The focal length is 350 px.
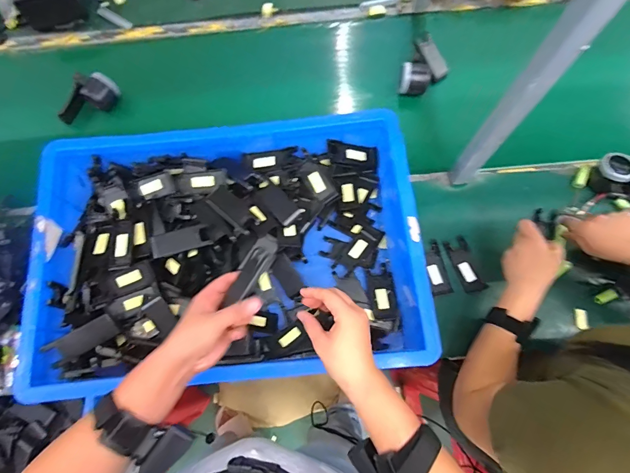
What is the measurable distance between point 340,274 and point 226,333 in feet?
0.93

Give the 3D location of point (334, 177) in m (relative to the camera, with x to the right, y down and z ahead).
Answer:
(0.037, -0.105, 0.660)

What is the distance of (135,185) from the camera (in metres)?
0.60

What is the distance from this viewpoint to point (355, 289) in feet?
2.07

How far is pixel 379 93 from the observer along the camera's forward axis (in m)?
0.97

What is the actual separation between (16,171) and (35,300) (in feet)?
2.44

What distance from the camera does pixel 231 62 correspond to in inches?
37.04

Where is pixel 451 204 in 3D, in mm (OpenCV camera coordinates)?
(265, -59, 696)

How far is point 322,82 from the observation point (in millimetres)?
990

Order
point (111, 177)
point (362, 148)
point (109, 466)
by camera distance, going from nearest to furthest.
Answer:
point (109, 466), point (111, 177), point (362, 148)

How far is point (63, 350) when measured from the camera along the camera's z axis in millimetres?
500

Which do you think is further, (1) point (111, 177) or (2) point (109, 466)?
(1) point (111, 177)

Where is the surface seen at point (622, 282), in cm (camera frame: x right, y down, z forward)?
(50.7, 7.8, 58.5)

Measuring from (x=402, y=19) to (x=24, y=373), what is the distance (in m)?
1.01

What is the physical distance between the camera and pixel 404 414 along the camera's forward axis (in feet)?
1.14

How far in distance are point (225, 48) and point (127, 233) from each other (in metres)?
0.57

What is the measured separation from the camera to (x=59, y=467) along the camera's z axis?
316 millimetres

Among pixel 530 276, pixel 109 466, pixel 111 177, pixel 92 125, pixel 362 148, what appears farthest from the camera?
pixel 92 125

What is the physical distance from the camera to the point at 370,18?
2.886ft

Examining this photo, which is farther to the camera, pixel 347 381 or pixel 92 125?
pixel 92 125

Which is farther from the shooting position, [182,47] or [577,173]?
[182,47]

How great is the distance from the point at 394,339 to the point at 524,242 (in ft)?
0.85

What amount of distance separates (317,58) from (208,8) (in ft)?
0.94
